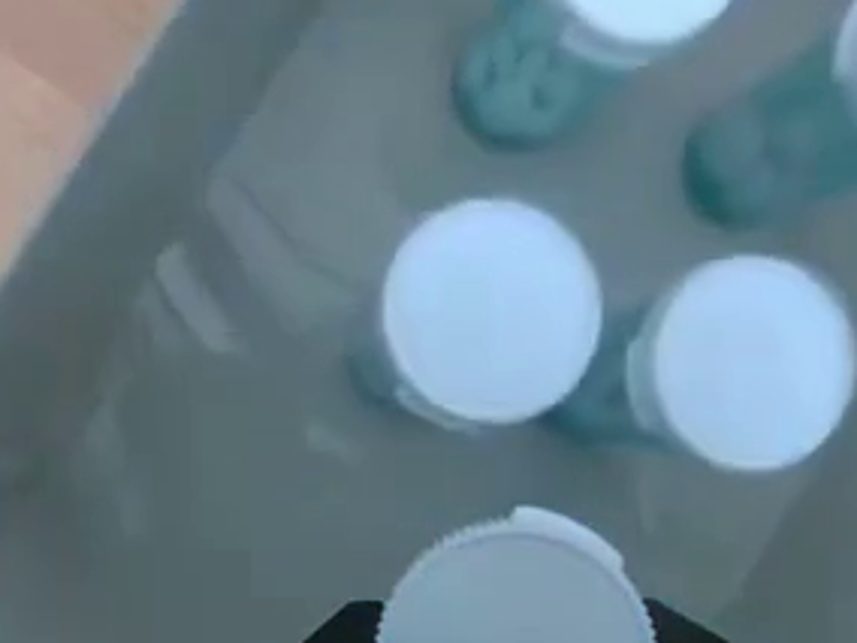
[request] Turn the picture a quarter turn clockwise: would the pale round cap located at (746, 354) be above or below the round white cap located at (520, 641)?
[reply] Below
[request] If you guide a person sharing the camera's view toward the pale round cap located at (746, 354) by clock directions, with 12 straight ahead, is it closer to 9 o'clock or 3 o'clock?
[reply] 3 o'clock
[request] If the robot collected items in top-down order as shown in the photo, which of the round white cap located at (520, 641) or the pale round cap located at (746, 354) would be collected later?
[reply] The round white cap
